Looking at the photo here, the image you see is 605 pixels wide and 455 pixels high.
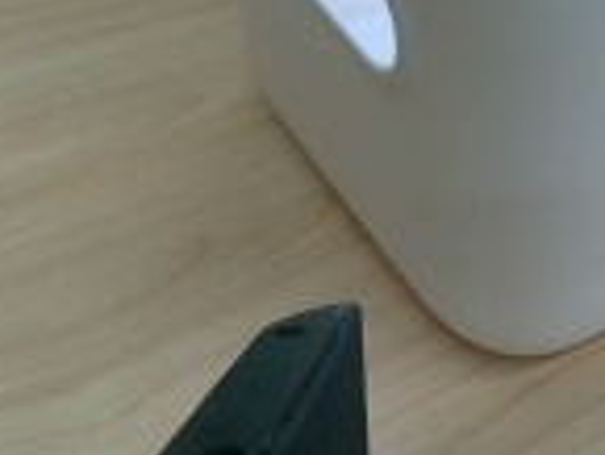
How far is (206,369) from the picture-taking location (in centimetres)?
26.3

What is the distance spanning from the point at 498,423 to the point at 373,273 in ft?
0.208

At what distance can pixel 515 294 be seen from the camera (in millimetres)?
226

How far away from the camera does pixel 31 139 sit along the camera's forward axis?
328mm

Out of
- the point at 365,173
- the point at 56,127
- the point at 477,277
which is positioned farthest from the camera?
the point at 56,127

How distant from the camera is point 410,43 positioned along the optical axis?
19.2 centimetres

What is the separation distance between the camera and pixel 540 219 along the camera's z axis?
7.89 inches

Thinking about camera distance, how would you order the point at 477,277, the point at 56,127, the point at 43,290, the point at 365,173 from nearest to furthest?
the point at 477,277 < the point at 365,173 < the point at 43,290 < the point at 56,127

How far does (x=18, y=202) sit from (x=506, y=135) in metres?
0.178

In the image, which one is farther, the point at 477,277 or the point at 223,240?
the point at 223,240

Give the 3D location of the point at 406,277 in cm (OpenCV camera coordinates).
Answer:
(3.0, 1.4, 26.1)

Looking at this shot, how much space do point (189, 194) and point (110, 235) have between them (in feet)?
0.091

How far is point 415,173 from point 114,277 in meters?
0.109

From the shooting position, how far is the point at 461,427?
244 mm

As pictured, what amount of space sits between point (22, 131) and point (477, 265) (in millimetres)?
175

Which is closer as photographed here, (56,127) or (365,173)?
(365,173)

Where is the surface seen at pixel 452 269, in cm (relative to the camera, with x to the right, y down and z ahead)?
(3.8, 1.1, 23.1)

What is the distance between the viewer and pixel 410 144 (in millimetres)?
214

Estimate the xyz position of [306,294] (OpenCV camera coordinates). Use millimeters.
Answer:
(2, 20, 277)

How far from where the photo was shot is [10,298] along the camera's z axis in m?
0.284

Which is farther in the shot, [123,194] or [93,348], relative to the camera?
[123,194]

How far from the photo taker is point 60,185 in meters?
0.313

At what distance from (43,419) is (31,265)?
2.13 inches
